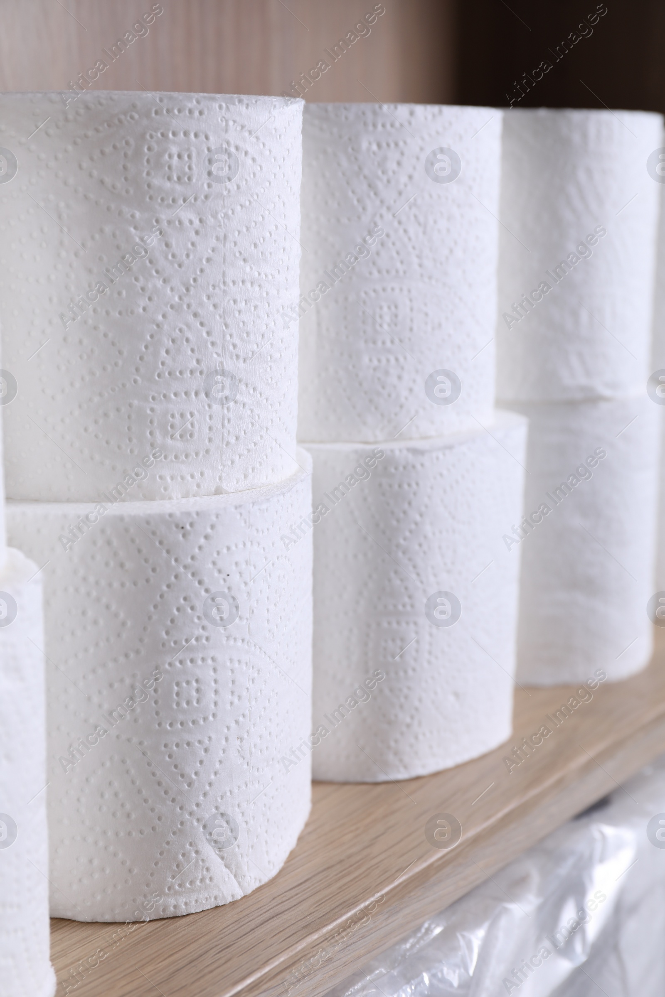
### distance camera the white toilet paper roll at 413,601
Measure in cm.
44.0 centimetres

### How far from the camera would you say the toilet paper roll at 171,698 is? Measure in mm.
376 millimetres

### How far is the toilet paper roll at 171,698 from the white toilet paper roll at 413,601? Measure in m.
0.090 metres

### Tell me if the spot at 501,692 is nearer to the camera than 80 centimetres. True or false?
true

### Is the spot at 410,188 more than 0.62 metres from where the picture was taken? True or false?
false

